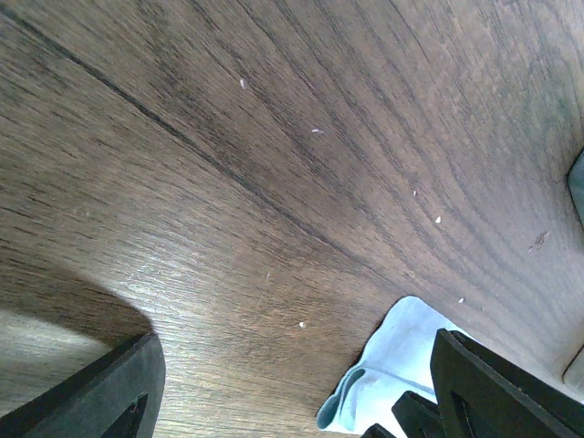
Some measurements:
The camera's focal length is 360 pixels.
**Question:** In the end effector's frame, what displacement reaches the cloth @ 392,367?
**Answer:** right: 1.9 inches, down: 2.7 inches and forward: 2.3 inches

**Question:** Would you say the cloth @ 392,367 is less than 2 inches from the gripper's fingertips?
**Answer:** nope

